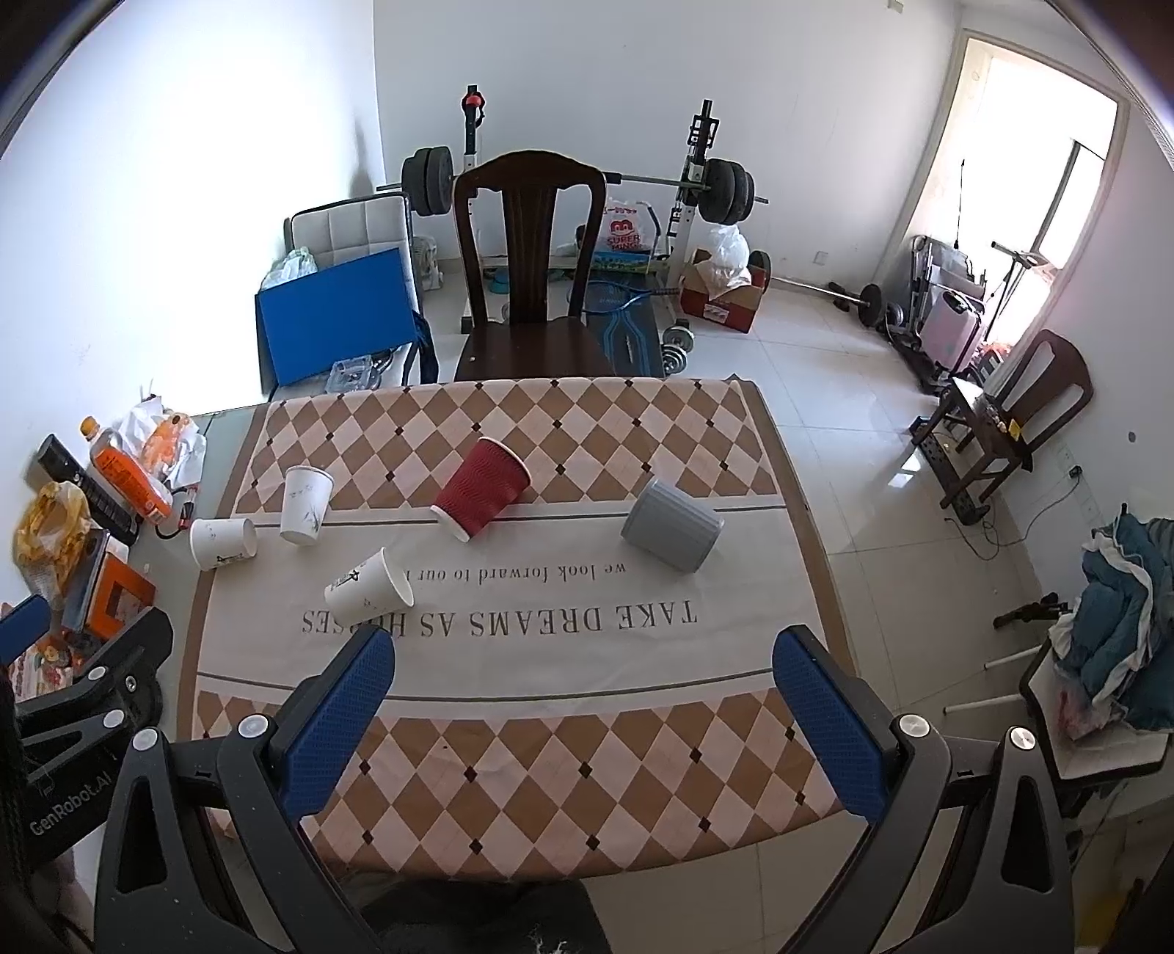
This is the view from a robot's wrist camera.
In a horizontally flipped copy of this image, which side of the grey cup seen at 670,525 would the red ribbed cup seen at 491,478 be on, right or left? Right
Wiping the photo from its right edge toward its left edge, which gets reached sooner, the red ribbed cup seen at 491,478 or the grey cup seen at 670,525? The grey cup
